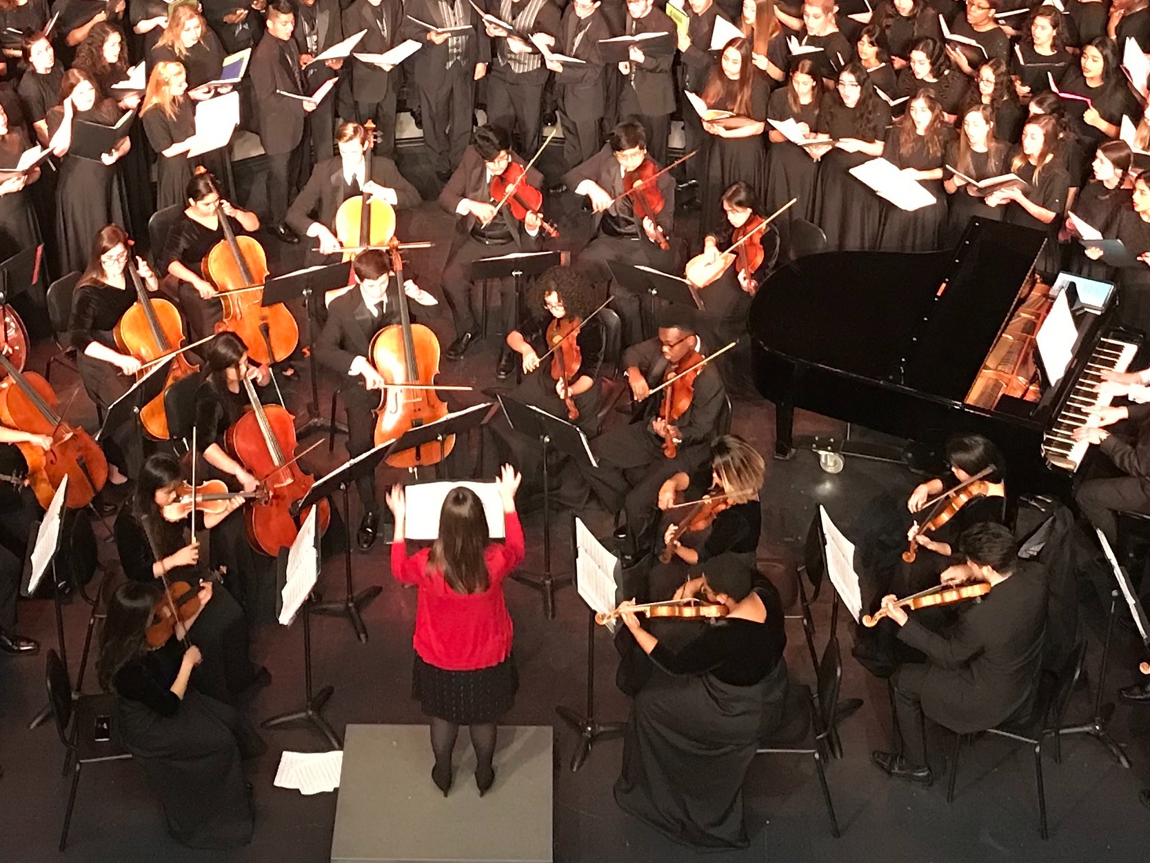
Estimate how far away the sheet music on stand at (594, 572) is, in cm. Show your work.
Endpoints: (578, 520), (605, 613)
True span ≈ 33.0 cm
Span in pixels = √((605 - 578)² + (613 - 520)²) = 97 px
Focal length ≈ 1890 px
Distance = focal length × true span / span in pixels = 1890 × 33.0 / 97 = 643.0 cm
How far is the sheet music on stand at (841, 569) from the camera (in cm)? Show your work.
Endpoints: (831, 515), (849, 615)
True span ≈ 34.2 cm
Span in pixels = √((849 - 831)² + (615 - 515)²) = 102 px
Distance = focal length × true span / span in pixels = 1890 × 34.2 / 102 = 633.7 cm
